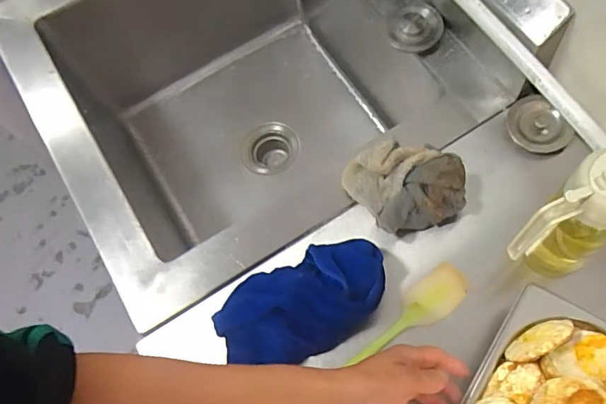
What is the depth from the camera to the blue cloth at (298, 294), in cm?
51.0
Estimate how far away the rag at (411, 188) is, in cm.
55.5
